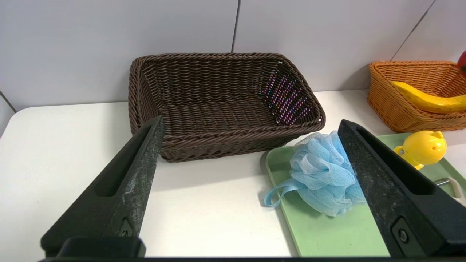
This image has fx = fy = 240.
Q: Give three numbers, x, y, z, in millimetres: the position of the yellow duck toy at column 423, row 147 relative to the camera, with axes x forward, y left, z up.
A: (350, -287, -23)
Q: Identify the banana and give its position relative to the camera as x, y, z in millimetres, using the axes x forward, y left, z up.
A: (535, -461, 65)
